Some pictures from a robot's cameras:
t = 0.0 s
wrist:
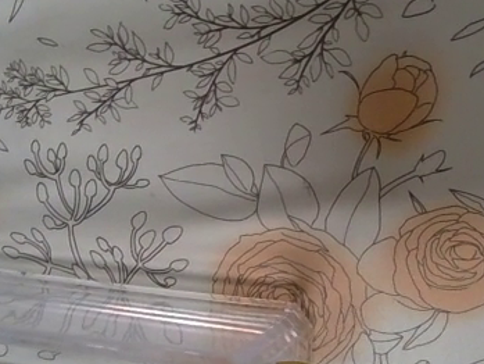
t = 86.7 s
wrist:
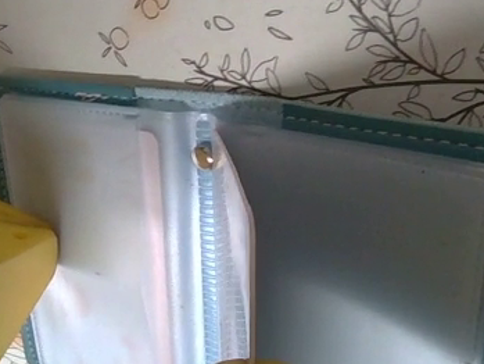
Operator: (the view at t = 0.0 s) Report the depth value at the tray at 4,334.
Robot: The depth is 14.8 cm.
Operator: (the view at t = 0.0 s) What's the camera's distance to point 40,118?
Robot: It's roughly 14.4 cm from the lens.
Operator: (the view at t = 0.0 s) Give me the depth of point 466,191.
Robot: 12.1 cm, roughly.
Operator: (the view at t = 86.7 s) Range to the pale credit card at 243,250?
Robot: Estimated at 13.2 cm.
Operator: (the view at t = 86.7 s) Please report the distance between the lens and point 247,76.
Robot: It's about 12.3 cm away.
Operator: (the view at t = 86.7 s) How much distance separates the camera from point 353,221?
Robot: About 11.5 cm from the camera.
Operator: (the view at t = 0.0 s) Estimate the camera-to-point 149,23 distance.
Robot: I'd estimate 13.1 cm.
